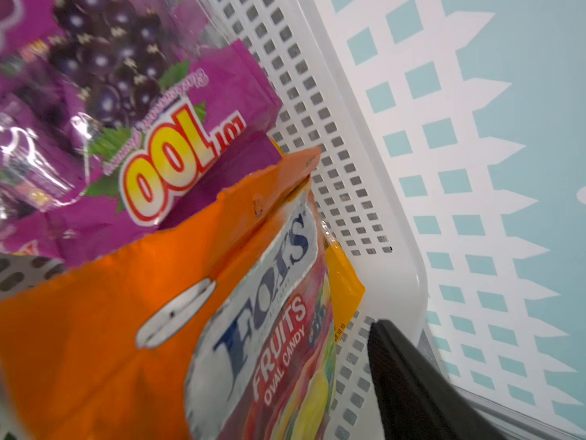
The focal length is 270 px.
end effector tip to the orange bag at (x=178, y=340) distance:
4 cm
